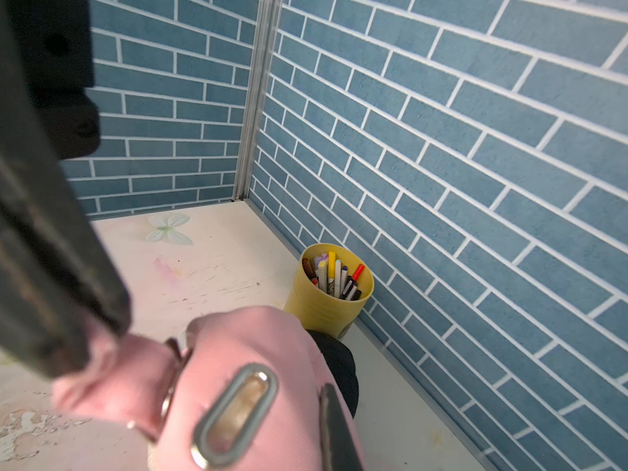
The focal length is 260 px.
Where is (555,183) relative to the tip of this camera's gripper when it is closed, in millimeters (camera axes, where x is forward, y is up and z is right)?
(228, 111, 288)

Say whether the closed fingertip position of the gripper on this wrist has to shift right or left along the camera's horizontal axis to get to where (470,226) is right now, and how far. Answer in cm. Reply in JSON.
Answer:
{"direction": "right", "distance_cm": 23.0}

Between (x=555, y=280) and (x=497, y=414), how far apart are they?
224 mm

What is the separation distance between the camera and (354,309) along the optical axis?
0.369 metres

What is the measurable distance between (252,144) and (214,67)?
185 mm

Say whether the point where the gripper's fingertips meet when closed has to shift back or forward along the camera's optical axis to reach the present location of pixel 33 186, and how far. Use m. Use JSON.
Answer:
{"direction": "back", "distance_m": 0.037}

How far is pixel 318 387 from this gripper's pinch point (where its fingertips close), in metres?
0.003

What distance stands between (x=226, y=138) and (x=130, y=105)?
0.215 meters

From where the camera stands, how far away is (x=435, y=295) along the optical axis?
0.448m

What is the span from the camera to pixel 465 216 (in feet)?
1.296

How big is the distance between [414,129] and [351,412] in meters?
0.392

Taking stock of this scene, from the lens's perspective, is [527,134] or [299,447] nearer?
[299,447]

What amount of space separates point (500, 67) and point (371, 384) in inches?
18.47

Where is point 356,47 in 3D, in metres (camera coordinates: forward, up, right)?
(0.473, 0.305, 0.073)

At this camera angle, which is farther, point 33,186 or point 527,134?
point 527,134

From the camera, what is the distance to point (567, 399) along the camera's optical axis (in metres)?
0.346

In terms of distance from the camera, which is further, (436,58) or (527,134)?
(436,58)

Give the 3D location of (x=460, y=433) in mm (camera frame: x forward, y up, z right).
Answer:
(438, -312, 247)

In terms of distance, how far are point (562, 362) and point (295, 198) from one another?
1.781 ft

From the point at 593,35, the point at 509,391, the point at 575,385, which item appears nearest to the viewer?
the point at 593,35

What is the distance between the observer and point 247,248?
617 millimetres

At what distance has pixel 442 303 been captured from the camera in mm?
442

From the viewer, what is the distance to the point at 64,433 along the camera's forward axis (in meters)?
0.283

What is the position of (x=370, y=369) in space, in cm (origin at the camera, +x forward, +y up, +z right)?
(47.0, -22.6, 10.2)

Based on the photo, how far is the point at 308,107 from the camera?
577mm

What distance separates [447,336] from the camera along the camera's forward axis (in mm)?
446

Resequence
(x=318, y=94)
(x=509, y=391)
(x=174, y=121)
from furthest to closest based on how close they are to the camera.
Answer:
1. (x=174, y=121)
2. (x=318, y=94)
3. (x=509, y=391)
